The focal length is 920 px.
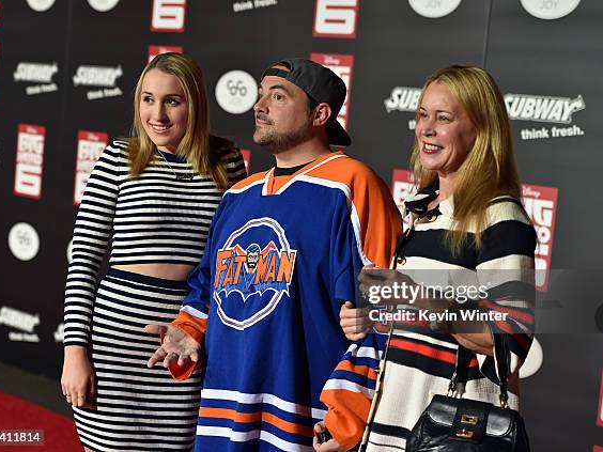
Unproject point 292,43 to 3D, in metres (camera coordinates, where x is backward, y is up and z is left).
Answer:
(-4.19, 0.83, 0.04)

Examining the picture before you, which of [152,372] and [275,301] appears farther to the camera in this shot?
[152,372]

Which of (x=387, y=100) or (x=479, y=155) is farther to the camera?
(x=387, y=100)

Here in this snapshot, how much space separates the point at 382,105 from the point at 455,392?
2.28 metres

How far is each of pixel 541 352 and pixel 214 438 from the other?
1.65m

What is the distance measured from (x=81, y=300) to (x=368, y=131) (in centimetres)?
182

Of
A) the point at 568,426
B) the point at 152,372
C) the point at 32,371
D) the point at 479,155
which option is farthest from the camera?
the point at 32,371

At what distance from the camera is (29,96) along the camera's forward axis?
5.34m

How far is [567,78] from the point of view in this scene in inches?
130

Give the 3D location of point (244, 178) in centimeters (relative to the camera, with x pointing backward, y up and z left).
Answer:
(-243, 12, 15)

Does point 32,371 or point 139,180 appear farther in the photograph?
point 32,371

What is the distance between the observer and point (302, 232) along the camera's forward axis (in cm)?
202

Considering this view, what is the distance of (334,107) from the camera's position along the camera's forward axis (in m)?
2.16

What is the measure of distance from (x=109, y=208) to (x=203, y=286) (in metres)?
0.36

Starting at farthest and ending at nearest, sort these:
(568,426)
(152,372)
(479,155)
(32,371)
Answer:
(32,371) → (568,426) → (152,372) → (479,155)

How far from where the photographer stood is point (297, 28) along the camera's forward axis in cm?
417

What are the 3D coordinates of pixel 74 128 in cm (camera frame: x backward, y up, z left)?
(-510, 54, 126)

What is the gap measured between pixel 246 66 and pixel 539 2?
1.51 meters

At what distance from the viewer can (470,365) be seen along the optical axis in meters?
1.71

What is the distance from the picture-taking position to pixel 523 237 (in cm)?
165

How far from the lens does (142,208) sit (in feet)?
7.75

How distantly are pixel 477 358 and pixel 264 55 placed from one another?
283 cm

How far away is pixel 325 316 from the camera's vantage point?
2.01 metres
